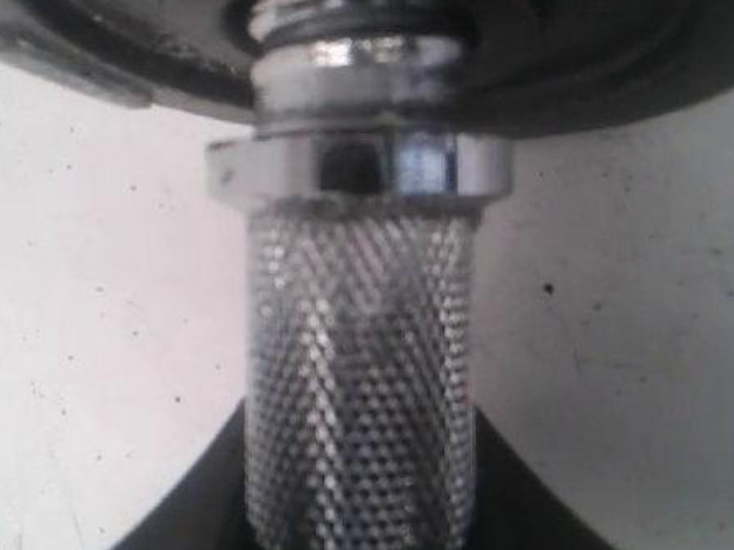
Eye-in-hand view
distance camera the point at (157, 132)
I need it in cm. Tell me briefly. The camera is 16.8 cm from the point at (157, 132).
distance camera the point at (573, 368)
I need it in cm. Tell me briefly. The camera is 13.0 cm from the point at (573, 368).
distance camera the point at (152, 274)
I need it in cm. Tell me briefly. The camera is 17.0 cm from the point at (152, 274).
